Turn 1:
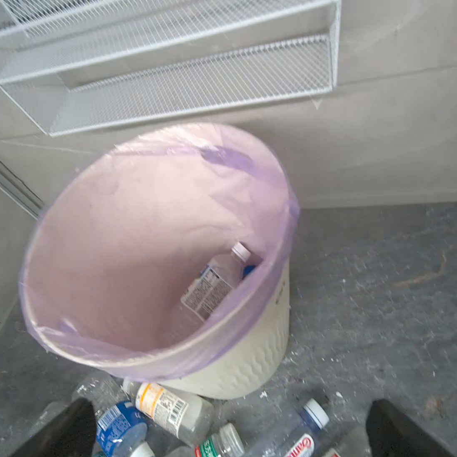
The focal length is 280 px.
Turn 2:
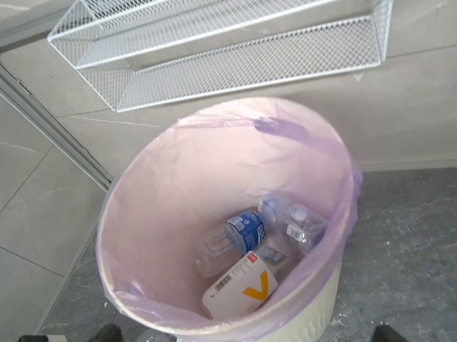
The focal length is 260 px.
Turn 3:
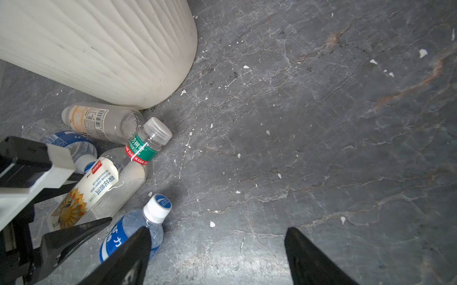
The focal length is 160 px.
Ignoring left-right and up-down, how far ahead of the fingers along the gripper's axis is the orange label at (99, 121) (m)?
Around 0.171 m forward.
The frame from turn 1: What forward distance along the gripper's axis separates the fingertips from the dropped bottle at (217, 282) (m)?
I'd say 0.316 m.
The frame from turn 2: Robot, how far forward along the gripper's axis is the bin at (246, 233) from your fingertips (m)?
Something like 0.290 m.
